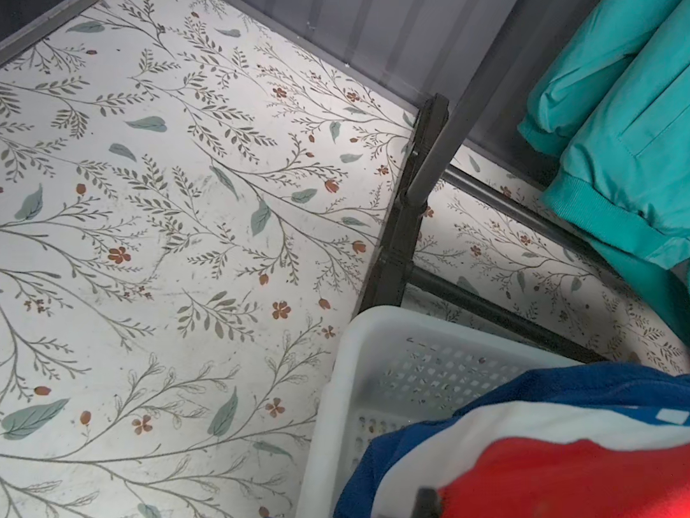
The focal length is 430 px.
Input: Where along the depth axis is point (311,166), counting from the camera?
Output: 48.8 centimetres
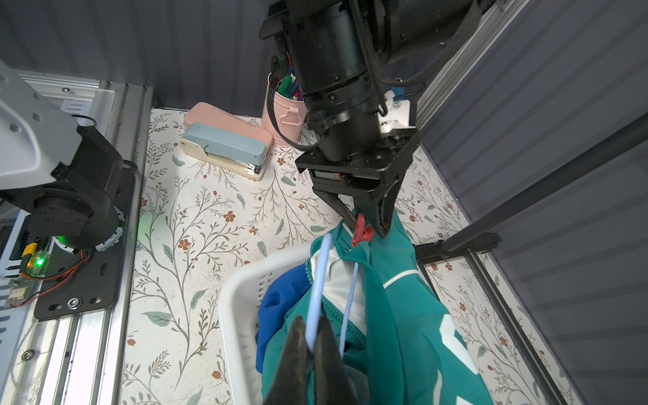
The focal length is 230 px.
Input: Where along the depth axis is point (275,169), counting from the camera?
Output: 47.1 centimetres
